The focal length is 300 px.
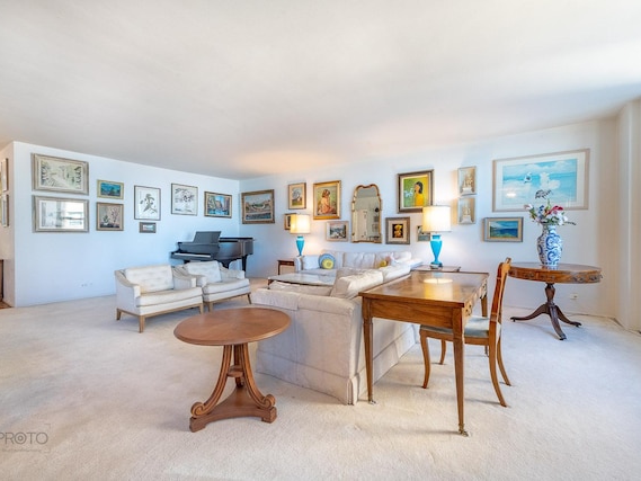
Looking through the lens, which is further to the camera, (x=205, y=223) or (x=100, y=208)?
(x=205, y=223)

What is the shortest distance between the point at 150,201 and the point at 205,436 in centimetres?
604

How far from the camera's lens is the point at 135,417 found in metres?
1.93

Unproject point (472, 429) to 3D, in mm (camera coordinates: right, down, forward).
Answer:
(910, 1134, 1817)

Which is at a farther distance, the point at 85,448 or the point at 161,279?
the point at 161,279

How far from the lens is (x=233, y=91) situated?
3.16 meters

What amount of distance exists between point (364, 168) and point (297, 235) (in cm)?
218

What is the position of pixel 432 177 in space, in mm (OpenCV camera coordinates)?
(1955, -1111, 5317)

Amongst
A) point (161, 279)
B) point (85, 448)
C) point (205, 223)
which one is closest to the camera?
point (85, 448)

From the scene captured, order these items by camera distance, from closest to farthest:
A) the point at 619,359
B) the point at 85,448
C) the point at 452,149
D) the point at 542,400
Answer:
1. the point at 85,448
2. the point at 542,400
3. the point at 619,359
4. the point at 452,149

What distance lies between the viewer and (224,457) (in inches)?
62.2

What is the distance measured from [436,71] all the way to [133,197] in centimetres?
613

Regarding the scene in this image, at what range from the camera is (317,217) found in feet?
22.0

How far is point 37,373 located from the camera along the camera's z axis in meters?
2.54

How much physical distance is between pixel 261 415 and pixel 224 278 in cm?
342

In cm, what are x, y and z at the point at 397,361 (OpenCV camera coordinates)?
(70, 111, 278)

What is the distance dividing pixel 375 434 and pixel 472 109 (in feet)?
12.1

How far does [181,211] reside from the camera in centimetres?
714

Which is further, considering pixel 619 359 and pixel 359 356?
pixel 619 359

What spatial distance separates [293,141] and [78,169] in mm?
4075

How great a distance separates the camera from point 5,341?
3270mm

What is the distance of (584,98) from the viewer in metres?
3.43

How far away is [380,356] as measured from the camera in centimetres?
246
